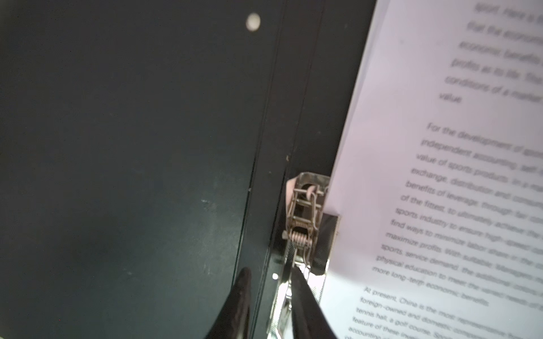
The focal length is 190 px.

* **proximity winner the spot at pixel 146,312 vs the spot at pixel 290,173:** the spot at pixel 290,173
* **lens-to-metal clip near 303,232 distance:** 0.107 m
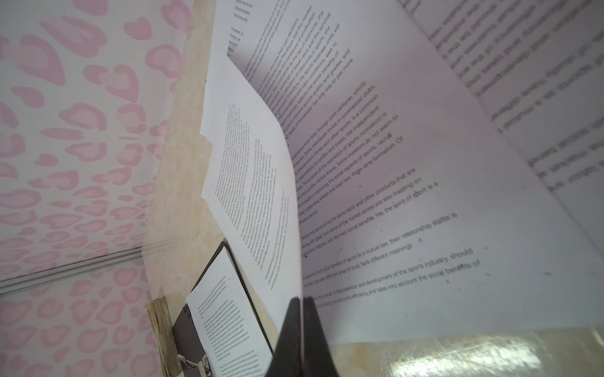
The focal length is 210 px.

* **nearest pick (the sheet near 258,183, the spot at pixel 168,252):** the sheet near 258,183
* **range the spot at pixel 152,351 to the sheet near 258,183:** 0.886 m
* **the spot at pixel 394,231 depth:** 0.140 m
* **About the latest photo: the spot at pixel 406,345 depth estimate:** 0.143 m
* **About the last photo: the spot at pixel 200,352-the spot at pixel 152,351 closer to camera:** the spot at pixel 200,352
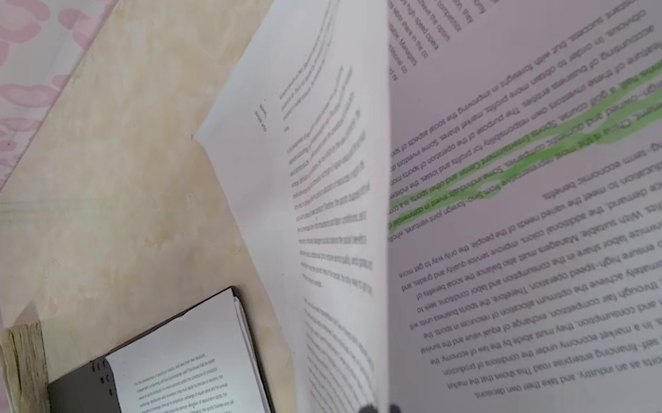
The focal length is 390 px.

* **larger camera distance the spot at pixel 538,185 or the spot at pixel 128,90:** the spot at pixel 128,90
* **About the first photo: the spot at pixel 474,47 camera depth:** 0.085 m
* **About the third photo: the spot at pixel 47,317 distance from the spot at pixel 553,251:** 0.664 m
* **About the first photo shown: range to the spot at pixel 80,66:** 0.116 m
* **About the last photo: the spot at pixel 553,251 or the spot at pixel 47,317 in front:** the spot at pixel 553,251
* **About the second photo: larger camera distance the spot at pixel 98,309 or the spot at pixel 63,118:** the spot at pixel 98,309
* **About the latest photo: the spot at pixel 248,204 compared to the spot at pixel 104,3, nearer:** the spot at pixel 248,204
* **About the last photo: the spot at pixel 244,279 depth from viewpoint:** 0.297 m
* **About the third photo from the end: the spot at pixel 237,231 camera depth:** 0.117 m
